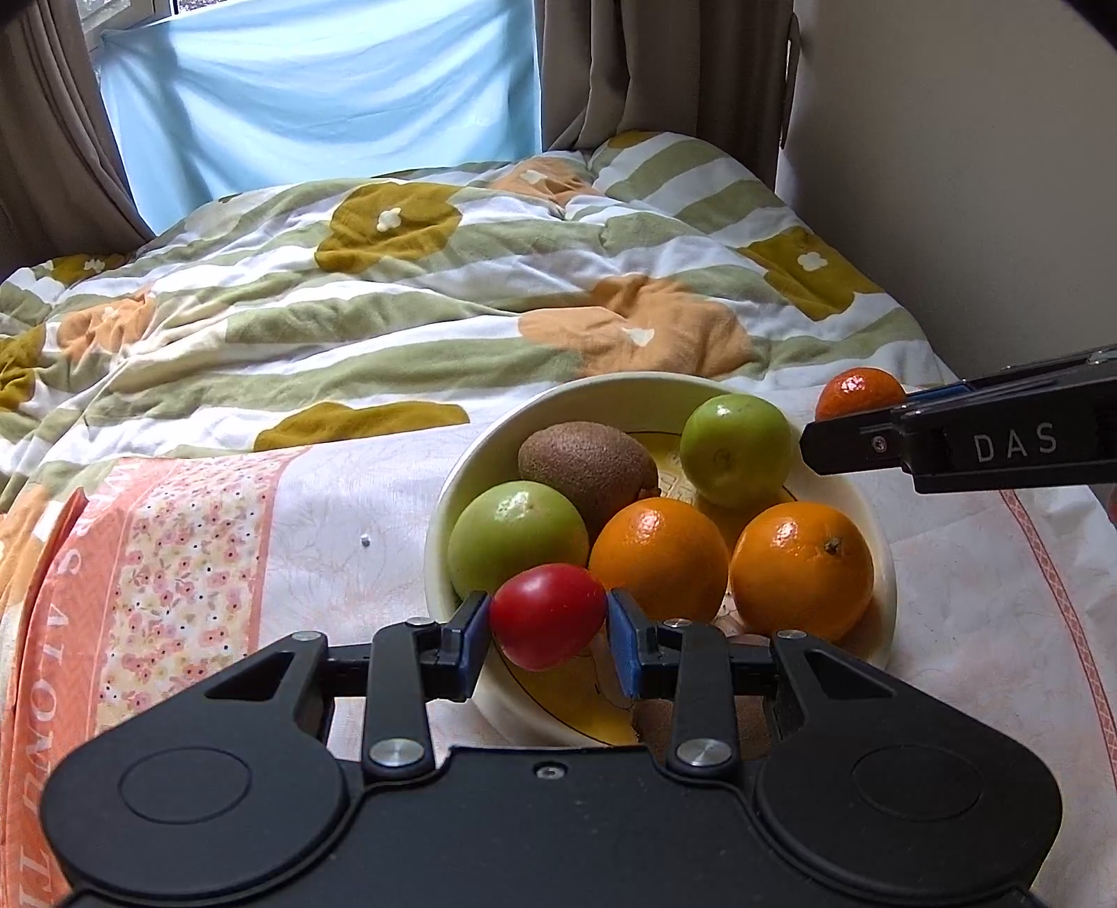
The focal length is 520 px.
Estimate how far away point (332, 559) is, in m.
0.24
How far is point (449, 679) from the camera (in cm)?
10.3
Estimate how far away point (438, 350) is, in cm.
59.4
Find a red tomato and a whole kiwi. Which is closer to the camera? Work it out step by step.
Red tomato: pixel (549, 612), depth: about 13.8 cm
Whole kiwi: pixel (587, 462), depth: about 21.3 cm
Depths: 13.8 < 21.3
Closer to the camera: red tomato
